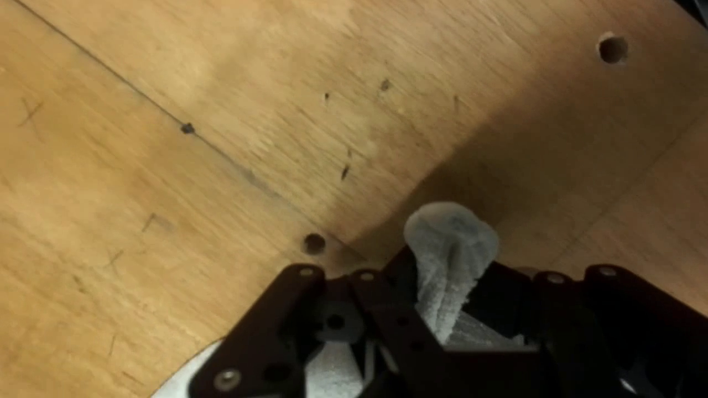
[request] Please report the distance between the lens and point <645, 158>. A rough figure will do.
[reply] 6 in
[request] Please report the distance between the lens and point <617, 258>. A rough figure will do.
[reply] 6 in
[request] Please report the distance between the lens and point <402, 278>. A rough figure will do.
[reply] 5 in
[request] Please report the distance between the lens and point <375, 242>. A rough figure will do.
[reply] 7 in
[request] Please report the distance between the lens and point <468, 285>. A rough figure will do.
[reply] 5 in
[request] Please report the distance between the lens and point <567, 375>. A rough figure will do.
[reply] 3 in
